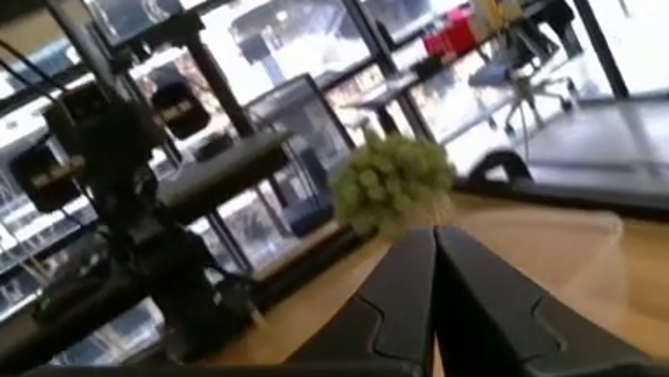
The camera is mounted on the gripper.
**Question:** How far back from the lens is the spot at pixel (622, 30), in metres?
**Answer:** 4.15 metres.

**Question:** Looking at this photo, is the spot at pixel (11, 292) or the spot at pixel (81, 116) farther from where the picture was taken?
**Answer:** The spot at pixel (11, 292).

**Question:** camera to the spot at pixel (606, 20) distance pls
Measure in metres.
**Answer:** 4.10 metres.

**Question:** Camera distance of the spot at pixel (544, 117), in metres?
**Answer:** 3.78 metres.

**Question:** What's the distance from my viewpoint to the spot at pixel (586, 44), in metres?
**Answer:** 3.78 metres.

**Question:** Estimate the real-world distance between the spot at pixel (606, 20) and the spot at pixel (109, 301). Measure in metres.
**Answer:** 4.18 metres.

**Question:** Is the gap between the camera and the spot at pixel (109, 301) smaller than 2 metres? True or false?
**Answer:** True.

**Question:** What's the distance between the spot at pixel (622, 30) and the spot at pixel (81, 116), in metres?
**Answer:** 4.50 metres.

